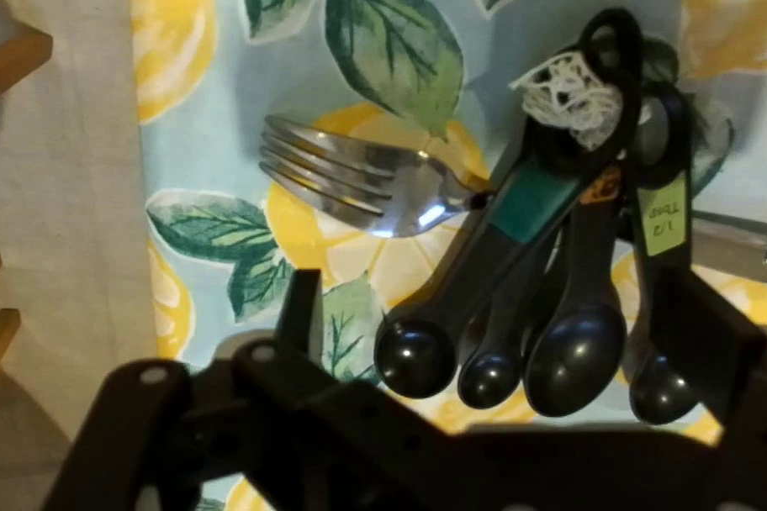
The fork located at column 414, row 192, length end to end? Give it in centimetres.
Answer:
6.8 cm
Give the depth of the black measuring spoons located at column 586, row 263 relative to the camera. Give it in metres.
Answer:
0.200 m
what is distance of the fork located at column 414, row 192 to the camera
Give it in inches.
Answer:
7.5 in
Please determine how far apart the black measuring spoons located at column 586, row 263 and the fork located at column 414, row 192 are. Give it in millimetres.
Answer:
62 mm
